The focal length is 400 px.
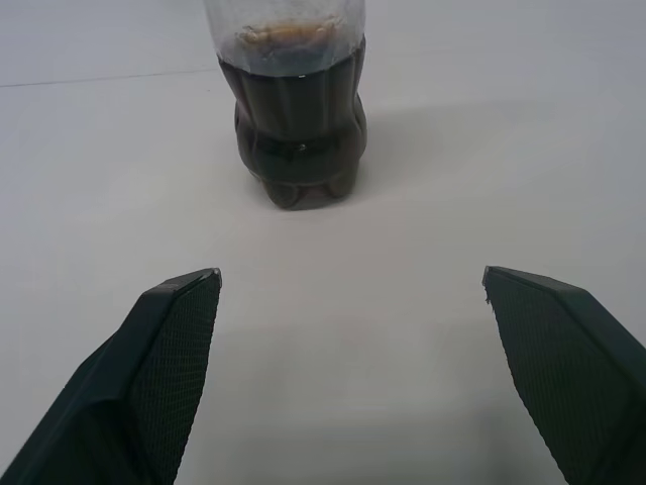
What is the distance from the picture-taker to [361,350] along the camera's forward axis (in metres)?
0.141

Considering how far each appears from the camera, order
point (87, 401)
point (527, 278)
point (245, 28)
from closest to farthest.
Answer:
point (87, 401) → point (527, 278) → point (245, 28)

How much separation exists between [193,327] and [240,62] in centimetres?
9.6

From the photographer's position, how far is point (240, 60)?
0.135 meters

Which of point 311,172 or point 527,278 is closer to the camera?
point 527,278

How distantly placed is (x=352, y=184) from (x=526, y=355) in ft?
0.402

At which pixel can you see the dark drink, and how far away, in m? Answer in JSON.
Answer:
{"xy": [301, 121], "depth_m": 0.151}

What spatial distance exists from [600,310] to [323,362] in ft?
0.290

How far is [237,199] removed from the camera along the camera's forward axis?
199 millimetres

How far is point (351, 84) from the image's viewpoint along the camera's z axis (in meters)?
0.152

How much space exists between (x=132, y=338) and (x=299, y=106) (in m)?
0.106

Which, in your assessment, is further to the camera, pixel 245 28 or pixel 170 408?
pixel 245 28

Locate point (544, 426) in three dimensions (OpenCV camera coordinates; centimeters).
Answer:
(4.3, 3.5, 7.6)

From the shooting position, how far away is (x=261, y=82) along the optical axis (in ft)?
0.450

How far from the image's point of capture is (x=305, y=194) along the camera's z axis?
0.186 metres

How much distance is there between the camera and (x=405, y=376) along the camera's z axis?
13.2 cm

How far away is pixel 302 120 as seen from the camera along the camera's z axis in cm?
15.1

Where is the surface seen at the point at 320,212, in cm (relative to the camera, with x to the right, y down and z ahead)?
(-0.1, -1.6, 19.1)
